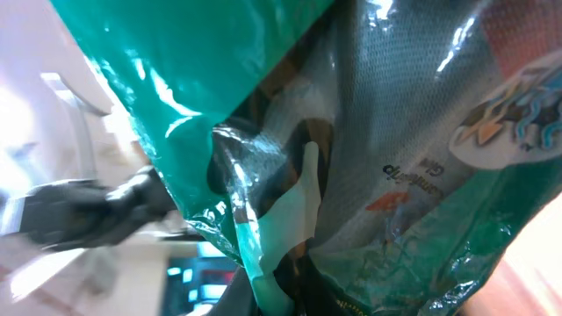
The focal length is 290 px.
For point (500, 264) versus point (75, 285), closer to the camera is point (500, 264).
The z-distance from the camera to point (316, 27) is 62mm.
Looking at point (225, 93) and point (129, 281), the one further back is point (129, 281).
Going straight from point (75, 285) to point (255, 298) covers 3177mm.
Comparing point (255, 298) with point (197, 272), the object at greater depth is point (197, 272).
